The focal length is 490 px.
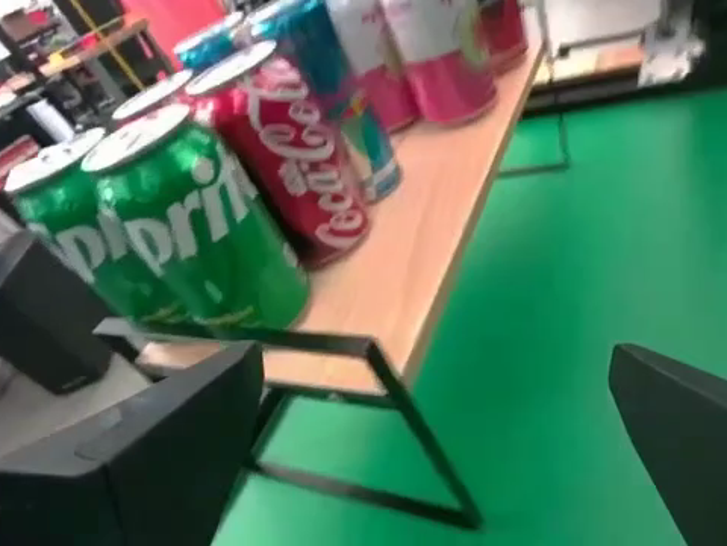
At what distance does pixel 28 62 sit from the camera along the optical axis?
2722mm

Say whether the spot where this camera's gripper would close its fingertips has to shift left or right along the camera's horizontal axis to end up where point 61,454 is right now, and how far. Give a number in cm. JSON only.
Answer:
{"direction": "left", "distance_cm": 5.3}

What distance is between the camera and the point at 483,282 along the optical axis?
458mm

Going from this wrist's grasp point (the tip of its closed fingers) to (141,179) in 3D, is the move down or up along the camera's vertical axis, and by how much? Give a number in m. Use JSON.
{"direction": "up", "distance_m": 0.060}

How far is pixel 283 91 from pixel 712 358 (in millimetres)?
320

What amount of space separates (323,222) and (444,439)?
0.18 meters

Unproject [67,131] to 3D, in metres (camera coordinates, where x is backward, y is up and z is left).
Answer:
(-3.091, 0.863, 1.800)

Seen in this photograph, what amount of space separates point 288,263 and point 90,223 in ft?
0.32

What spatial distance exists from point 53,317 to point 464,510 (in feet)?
7.25

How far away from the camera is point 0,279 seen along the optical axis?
193.1 centimetres

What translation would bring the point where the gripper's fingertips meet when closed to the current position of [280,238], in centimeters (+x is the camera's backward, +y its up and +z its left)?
(-16.5, 3.9, 6.2)

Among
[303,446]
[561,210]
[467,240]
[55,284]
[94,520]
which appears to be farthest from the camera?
[55,284]

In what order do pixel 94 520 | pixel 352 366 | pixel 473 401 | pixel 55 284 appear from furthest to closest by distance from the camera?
pixel 55 284 > pixel 473 401 > pixel 352 366 > pixel 94 520

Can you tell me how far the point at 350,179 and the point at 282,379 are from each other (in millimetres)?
125

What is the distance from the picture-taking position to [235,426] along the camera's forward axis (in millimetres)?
92

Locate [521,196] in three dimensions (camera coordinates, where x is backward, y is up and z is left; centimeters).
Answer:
(-53.5, 8.5, -17.6)

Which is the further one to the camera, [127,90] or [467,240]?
[127,90]

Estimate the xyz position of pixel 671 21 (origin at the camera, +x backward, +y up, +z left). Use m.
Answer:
(-0.637, 0.340, -0.418)

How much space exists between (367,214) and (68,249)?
16.6cm

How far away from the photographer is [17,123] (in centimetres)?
286.2

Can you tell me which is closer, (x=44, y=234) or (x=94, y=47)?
(x=44, y=234)

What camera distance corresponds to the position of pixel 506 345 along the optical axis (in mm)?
394

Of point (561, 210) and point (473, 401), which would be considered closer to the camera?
point (473, 401)

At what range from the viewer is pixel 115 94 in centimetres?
369.3

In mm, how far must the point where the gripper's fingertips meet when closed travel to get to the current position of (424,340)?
135

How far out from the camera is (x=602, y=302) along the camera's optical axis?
38.5cm

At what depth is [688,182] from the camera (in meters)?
0.45
